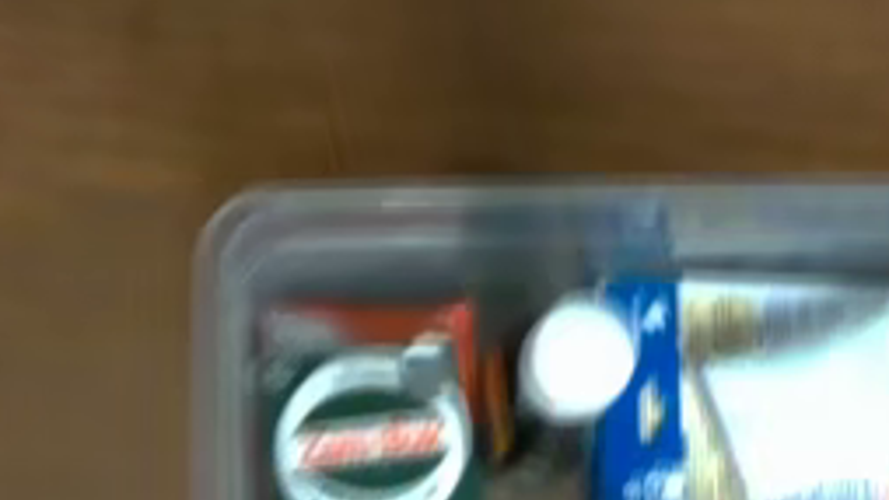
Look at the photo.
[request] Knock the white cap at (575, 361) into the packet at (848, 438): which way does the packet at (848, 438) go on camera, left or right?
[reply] right
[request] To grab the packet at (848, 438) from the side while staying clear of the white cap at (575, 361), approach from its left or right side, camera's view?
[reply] right
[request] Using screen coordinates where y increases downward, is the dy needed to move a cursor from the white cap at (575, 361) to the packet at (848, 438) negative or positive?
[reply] positive
